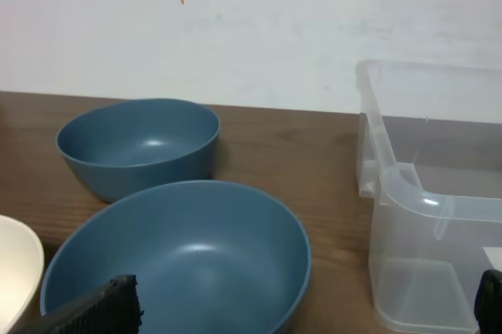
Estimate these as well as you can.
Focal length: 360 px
> Relative to the gripper, how far over to the left or right is the blue bowl @ <178, 263>? In millimeters, please.
Left: 107 mm
> Estimate how much forward motion is left before the fingertips draw even with the blue bowl @ <178, 263>. In millimeters, please.
About 167 mm
